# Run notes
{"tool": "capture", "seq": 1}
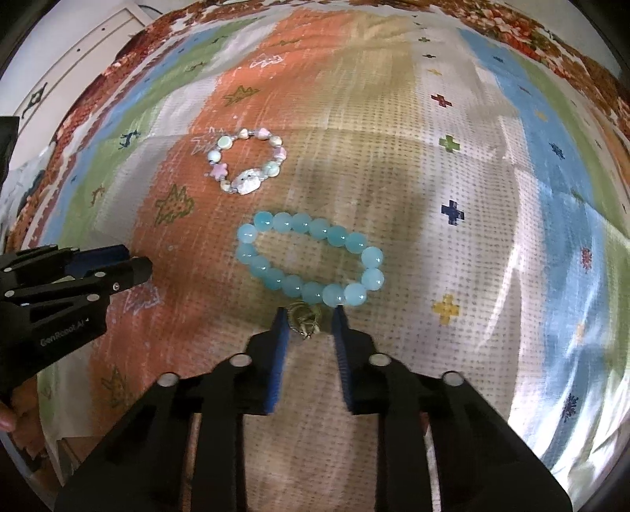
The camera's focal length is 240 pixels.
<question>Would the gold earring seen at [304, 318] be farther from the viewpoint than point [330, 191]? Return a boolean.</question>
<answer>False</answer>
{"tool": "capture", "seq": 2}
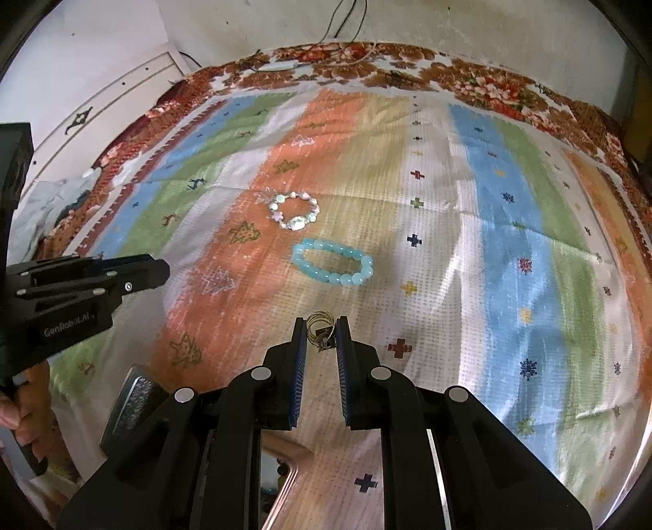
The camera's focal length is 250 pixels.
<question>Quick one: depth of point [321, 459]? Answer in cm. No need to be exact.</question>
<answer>15 cm.</answer>
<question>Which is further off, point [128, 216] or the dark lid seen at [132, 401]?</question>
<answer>Point [128, 216].</answer>
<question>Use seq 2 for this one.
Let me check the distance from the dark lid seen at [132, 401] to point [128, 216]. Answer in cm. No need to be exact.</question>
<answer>35 cm.</answer>
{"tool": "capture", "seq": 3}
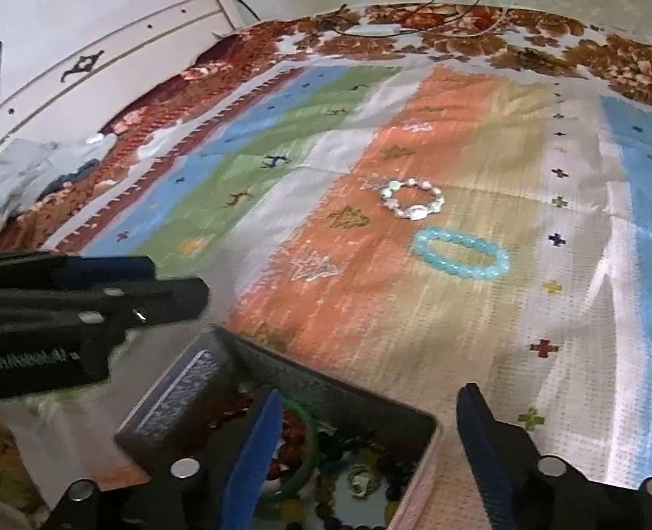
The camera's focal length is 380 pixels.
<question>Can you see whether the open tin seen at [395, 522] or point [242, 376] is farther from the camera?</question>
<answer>Point [242, 376].</answer>
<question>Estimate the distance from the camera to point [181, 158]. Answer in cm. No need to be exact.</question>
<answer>56 cm.</answer>
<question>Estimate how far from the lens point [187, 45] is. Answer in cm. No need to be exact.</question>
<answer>102 cm.</answer>
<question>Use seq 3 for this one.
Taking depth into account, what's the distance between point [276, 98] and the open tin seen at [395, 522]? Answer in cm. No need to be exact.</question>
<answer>69 cm.</answer>
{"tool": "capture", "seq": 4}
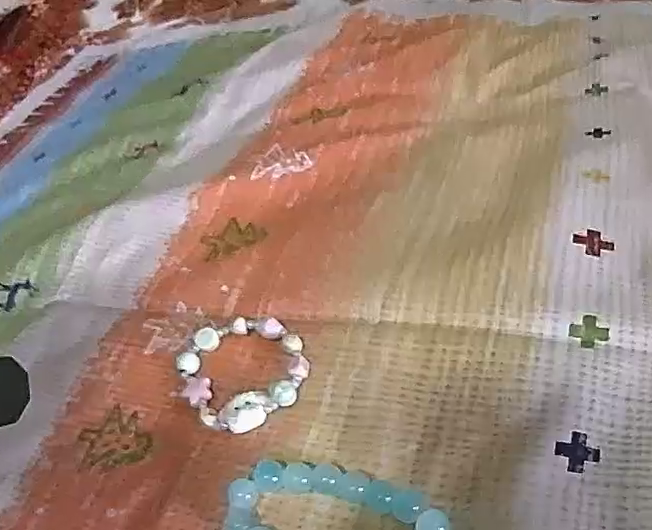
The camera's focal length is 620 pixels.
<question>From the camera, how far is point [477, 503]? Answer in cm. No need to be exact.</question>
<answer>19 cm.</answer>
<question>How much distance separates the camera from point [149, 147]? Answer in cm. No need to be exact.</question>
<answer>47 cm.</answer>
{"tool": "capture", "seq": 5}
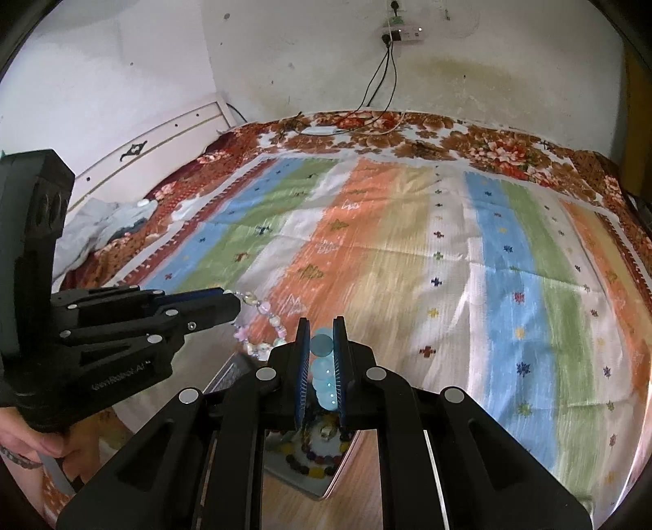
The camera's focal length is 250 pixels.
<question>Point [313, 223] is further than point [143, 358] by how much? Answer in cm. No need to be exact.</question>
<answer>42 cm.</answer>
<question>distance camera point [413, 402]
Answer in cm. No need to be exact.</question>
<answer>6 cm.</answer>
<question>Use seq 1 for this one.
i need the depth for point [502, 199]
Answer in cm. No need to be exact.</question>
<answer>12 cm.</answer>
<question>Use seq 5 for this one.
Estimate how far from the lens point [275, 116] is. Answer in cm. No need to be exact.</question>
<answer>110 cm.</answer>
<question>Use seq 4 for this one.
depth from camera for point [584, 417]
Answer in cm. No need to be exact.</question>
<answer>20 cm.</answer>
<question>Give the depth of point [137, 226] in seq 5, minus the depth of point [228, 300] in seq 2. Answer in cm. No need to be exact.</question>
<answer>34 cm.</answer>
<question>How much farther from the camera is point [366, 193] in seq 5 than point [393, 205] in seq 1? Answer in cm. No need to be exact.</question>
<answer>42 cm.</answer>
